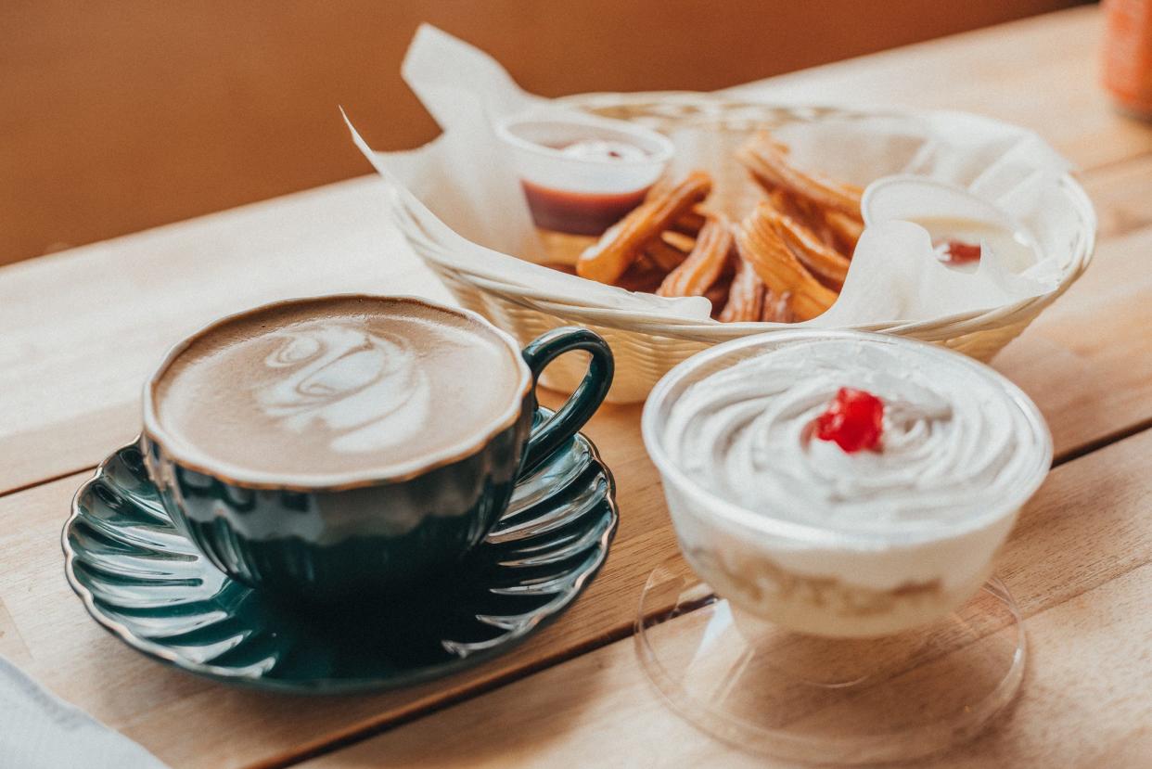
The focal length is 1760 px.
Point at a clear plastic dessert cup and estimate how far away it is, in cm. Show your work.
Pixel: (838, 555)
Edges: (670, 509), (1012, 527)
Apparent size = √((1012 − 670)² + (527 − 509)²) = 342 px
Physical size ≈ 8.4 cm
Depth = focal length × physical size / apparent size = 1760 × 8.4 / 342 = 43.2 cm
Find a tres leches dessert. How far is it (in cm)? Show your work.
Pixel: (845, 475)
Edges: (651, 454), (1034, 489)
Apparent size = √((1034 − 651)² + (489 − 454)²) = 385 px
Physical size ≈ 9.6 cm
Depth = focal length × physical size / apparent size = 1760 × 9.6 / 385 = 43.9 cm
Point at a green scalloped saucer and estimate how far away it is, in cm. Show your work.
Pixel: (343, 635)
Edges: (85, 598), (596, 570)
Apparent size = √((596 − 85)² + (598 − 570)²) = 512 px
Physical size ≈ 13.8 cm
Depth = focal length × physical size / apparent size = 1760 × 13.8 / 512 = 47.4 cm
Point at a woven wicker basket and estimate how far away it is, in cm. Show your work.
Pixel: (697, 335)
Edges: (443, 276), (1089, 254)
Apparent size = √((1089 − 443)² + (276 − 254)²) = 646 px
Physical size ≈ 21.2 cm
Depth = focal length × physical size / apparent size = 1760 × 21.2 / 646 = 57.8 cm
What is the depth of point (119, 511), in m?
0.509
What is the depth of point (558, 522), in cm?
50.7
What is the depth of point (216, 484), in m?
0.438
